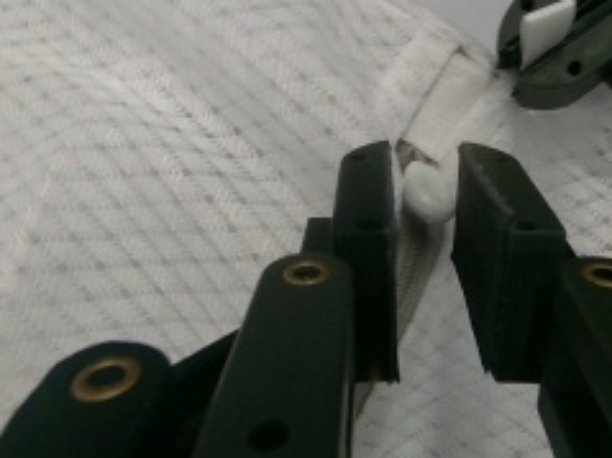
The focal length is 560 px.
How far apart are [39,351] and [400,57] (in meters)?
0.114

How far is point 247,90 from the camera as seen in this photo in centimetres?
14.7

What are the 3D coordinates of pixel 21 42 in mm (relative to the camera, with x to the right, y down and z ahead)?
(-78, -52, 164)

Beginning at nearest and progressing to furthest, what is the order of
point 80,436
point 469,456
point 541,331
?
point 80,436
point 541,331
point 469,456

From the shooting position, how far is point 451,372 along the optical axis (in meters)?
0.137

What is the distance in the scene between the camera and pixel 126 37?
0.157m

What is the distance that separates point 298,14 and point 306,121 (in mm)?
29

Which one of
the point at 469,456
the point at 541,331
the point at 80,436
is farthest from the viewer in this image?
the point at 469,456

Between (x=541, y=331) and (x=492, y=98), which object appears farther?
(x=492, y=98)

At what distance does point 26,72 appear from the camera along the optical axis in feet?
0.526

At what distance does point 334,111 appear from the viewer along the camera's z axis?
5.65 inches

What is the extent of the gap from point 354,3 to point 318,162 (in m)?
0.045

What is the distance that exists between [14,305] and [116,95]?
0.058 metres

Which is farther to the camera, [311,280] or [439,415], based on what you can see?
[439,415]

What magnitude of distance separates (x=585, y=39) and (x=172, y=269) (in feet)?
0.357

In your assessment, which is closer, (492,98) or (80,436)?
(80,436)

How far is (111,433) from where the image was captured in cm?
5.3

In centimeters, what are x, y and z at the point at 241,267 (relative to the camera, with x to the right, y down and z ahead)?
(-1.5, 0.9, 13.7)

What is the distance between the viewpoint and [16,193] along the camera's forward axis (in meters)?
0.149

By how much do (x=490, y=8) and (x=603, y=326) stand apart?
19.6cm

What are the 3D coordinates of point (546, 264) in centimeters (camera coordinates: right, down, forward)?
(3.4, 0.5, 7.4)

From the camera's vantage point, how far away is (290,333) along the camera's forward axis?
0.205ft

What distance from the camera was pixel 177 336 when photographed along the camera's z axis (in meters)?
0.133
